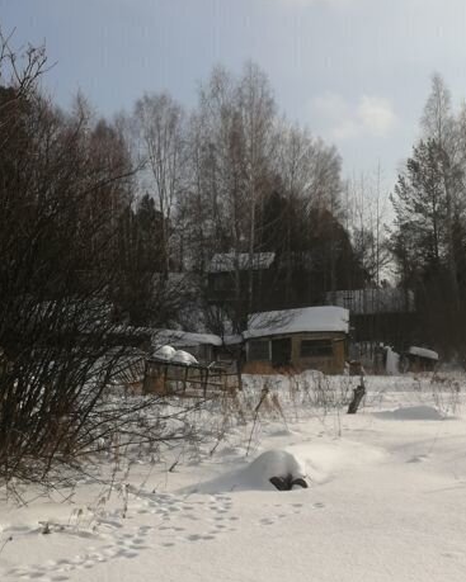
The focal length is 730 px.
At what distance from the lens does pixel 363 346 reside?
105ft

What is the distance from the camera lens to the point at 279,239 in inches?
1046

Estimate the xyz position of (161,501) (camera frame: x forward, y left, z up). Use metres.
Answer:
(5.20, 0.52, -1.54)

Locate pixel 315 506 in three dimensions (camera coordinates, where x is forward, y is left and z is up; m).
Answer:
(4.96, -0.58, -1.51)

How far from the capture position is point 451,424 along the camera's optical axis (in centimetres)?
896

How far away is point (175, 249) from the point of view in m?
22.6

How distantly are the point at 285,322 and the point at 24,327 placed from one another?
20209 millimetres

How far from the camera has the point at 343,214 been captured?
36.0 metres

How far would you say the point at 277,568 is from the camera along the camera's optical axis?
3.63 m

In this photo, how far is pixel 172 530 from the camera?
4418mm

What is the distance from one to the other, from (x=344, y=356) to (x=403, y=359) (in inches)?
125

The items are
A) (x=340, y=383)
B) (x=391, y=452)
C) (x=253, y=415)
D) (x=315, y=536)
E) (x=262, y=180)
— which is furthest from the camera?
(x=262, y=180)

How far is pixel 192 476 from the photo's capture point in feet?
19.9

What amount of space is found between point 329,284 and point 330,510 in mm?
31139

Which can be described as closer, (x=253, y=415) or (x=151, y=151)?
(x=253, y=415)

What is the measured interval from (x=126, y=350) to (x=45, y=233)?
1.35 m

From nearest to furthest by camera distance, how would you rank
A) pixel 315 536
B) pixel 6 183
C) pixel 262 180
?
pixel 315 536 → pixel 6 183 → pixel 262 180

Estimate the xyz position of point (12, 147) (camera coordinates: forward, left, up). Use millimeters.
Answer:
(5254, 1542, 990)

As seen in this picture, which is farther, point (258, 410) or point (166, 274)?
point (258, 410)

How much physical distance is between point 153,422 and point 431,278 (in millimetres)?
26572

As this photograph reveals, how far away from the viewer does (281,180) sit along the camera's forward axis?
28548 mm

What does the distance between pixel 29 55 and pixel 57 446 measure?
2.86 m
